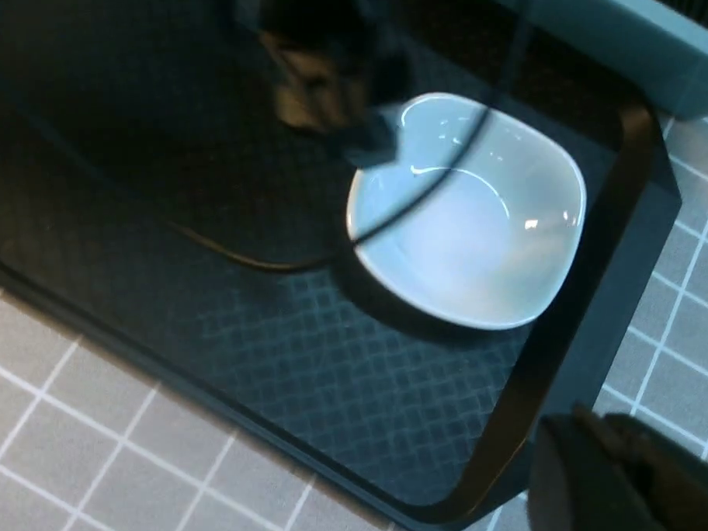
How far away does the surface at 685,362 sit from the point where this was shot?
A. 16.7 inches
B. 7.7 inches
A
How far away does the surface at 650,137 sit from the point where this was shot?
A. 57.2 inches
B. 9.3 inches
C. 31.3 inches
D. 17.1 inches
D
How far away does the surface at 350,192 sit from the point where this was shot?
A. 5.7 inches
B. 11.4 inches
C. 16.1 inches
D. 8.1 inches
C
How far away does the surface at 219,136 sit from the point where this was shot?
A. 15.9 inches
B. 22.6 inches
A
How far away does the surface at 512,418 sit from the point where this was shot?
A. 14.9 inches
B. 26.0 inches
A
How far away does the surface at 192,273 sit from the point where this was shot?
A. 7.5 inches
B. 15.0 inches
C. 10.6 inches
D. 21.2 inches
B
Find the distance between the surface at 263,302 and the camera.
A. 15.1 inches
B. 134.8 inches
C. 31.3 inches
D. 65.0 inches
A
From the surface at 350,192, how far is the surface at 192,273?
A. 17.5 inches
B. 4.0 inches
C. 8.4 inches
B
